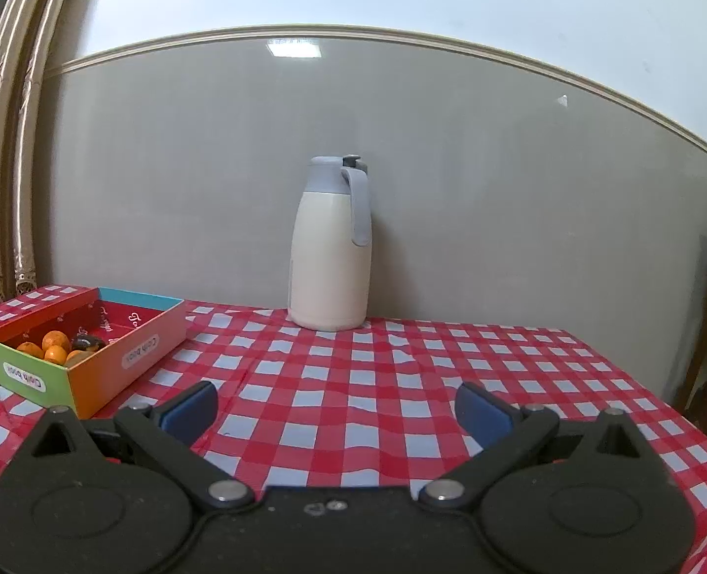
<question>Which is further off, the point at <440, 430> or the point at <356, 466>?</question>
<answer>The point at <440, 430>.</answer>
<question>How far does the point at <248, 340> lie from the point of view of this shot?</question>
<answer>~50.0 cm.</answer>
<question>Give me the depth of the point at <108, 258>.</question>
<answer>~67.7 cm.</answer>
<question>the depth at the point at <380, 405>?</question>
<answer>~36.9 cm.</answer>
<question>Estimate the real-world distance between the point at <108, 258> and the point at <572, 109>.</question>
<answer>~105.3 cm.</answer>
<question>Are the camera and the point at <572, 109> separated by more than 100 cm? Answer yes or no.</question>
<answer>No.</answer>
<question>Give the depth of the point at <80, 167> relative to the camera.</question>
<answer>~63.2 cm.</answer>
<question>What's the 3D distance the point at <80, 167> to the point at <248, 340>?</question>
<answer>~60.2 cm.</answer>
